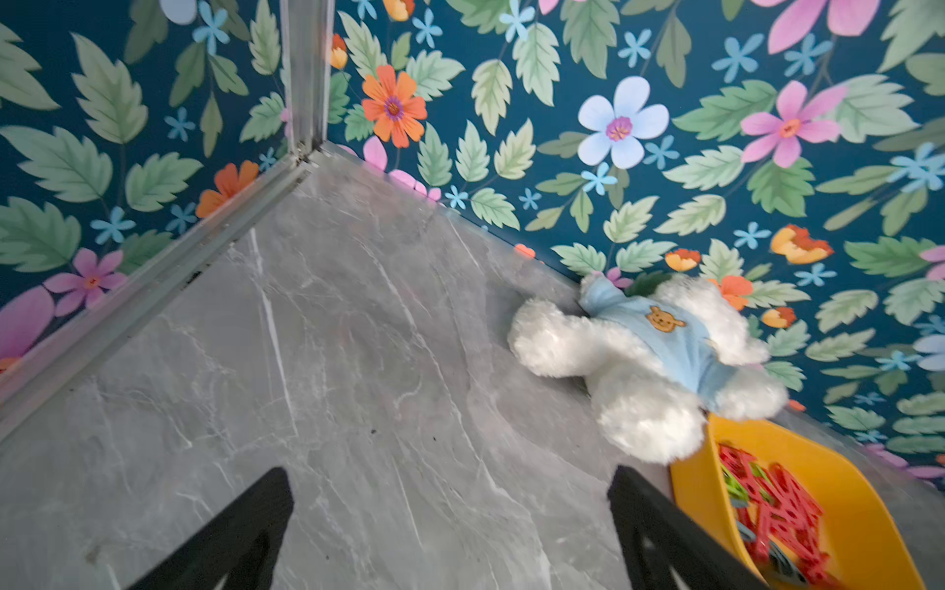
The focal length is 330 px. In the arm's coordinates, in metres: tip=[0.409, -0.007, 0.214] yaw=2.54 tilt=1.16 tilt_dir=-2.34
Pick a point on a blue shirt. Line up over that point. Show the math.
Blue shirt: pixel (671, 330)
Going straight down, the gripper lands at: (357, 535)
Gap right in the picture ≈ 0.270 m
Gap up in the picture ≈ 0.162 m
Picture right, in the arm's axes = (cos(yaw), sin(yaw)) = (cos(2.54), sin(2.54)) = (-0.824, 0.566)
Picture up, in the arm's axes = (-sin(yaw), cos(yaw)) = (-0.566, -0.824)
Move = gap right × picture right + gap up × picture up = 0.270 × (-0.824, 0.566) + 0.162 × (-0.566, -0.824) = (-0.314, 0.019) m
Target = tip + move = (0.409, -0.007) + (-0.314, 0.019) = (0.095, 0.012) m
Length of the move = √((-0.314)² + 0.019²) = 0.315 m
Lined up to begin with (within 0.02 m)? 0.315 ≥ 0.02, so no
